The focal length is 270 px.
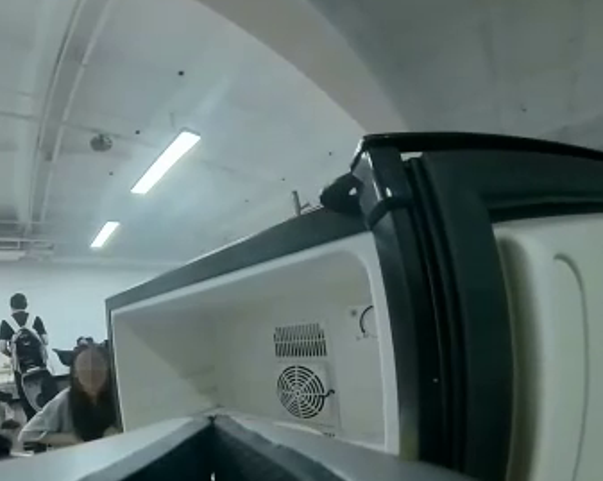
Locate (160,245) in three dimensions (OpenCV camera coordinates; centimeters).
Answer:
(-307.7, 4.6, 541.3)

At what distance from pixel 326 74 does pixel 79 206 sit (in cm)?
457.5

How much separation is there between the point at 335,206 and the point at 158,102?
3.231 meters

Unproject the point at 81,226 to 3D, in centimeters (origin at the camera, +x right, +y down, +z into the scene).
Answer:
(-410.3, -43.6, 405.4)

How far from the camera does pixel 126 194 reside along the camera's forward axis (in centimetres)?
390.4

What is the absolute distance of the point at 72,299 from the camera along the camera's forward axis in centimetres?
371.1

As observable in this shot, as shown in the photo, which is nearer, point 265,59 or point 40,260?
point 265,59

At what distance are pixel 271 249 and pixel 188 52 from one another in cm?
282.3

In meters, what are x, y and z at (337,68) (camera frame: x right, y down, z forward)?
(0.186, -0.741, 1.147)

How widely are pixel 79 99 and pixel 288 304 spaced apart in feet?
10.180

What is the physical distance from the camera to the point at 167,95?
99.86 inches

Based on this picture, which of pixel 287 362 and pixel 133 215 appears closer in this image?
pixel 287 362

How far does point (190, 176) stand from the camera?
407.8 centimetres

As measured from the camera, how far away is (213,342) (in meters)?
0.434

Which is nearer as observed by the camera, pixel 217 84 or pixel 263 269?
pixel 263 269

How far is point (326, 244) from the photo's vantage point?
155mm

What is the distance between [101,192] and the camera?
3575mm

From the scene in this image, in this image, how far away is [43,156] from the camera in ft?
7.309

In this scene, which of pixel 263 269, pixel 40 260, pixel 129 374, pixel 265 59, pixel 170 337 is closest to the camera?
pixel 263 269

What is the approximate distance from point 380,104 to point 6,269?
576.4 centimetres

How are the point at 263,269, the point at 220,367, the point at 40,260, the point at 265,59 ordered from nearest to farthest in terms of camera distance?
the point at 263,269, the point at 220,367, the point at 265,59, the point at 40,260

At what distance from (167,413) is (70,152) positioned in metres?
3.772

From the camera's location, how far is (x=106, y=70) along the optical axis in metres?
1.921
